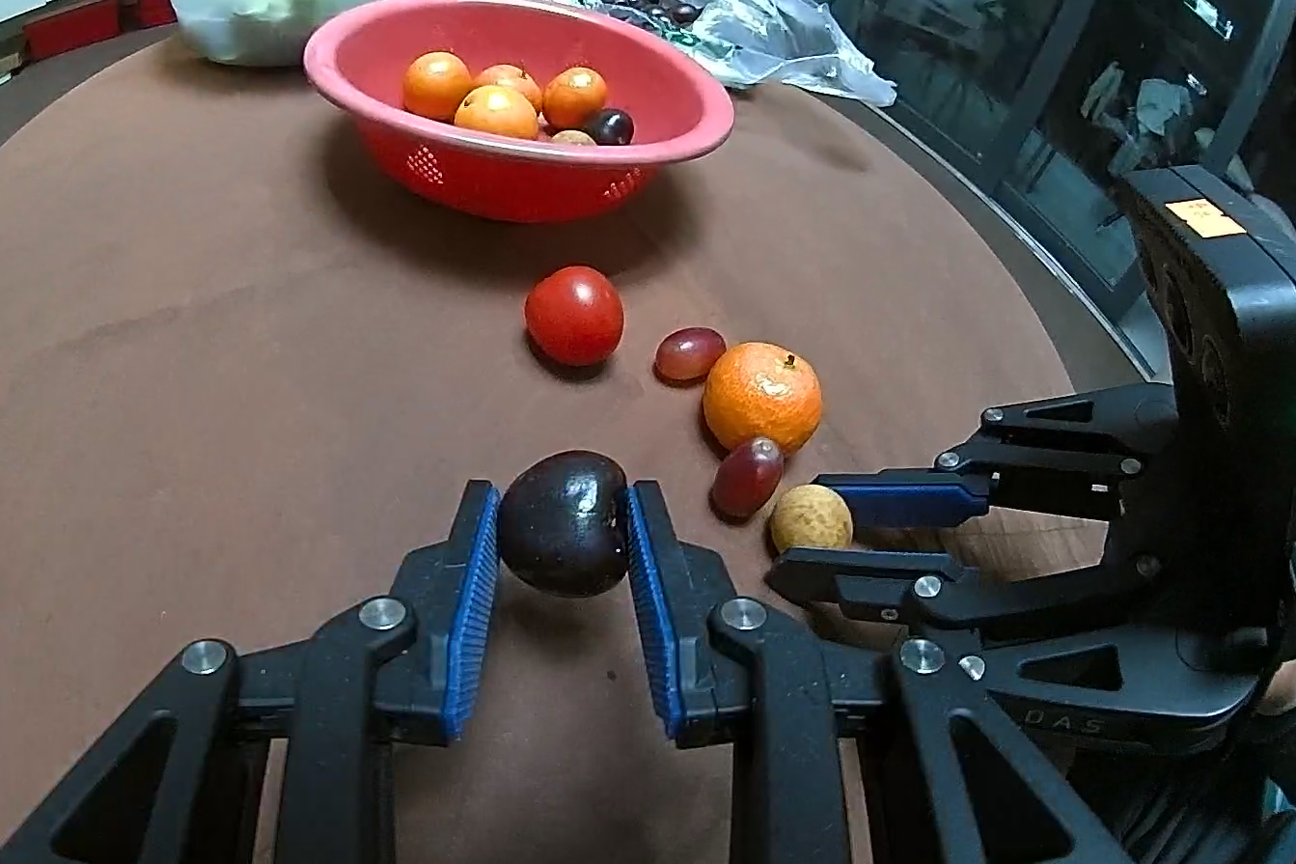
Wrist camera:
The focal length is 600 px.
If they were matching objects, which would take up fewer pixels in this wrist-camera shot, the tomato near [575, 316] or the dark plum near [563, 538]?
the tomato
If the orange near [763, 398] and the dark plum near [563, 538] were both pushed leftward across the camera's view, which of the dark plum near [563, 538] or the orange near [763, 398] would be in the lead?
the dark plum
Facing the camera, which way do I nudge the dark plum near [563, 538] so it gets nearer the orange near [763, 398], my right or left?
left
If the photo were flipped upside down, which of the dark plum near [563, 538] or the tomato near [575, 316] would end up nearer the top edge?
the dark plum
